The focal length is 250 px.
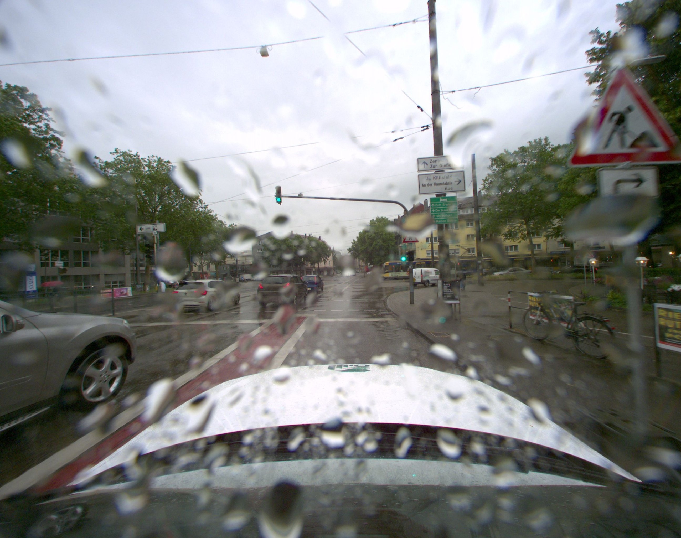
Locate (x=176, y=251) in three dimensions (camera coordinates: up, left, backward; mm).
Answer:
(860, 8914, -13436)

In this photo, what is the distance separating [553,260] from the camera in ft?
131

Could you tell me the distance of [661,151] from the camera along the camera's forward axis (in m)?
1.90

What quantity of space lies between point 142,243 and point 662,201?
2093 inches

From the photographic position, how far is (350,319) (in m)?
8.51

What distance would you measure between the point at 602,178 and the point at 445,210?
311 inches

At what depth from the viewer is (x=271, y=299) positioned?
11.7m

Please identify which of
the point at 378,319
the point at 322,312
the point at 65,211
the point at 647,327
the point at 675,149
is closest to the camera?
the point at 675,149

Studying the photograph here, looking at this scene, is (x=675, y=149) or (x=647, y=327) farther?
(x=647, y=327)

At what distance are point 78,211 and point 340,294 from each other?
39.0 metres

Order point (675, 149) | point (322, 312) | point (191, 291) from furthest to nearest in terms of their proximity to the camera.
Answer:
point (191, 291) > point (322, 312) > point (675, 149)

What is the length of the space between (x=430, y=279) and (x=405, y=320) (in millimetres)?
18021

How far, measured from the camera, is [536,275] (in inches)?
1180

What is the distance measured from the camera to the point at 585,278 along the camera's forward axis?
28357 millimetres

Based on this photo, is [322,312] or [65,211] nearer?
[322,312]

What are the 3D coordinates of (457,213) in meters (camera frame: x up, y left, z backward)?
(2.00, -4.23, -9.63)

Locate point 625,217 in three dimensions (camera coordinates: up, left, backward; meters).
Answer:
(2.63, -14.98, -13.63)

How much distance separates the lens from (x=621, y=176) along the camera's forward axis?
1.91m

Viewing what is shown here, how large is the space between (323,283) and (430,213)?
15.1m

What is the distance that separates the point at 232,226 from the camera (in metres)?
75.8

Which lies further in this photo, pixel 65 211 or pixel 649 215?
pixel 65 211

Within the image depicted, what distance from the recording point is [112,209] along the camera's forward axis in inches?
1340

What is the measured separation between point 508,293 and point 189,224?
45.2 m
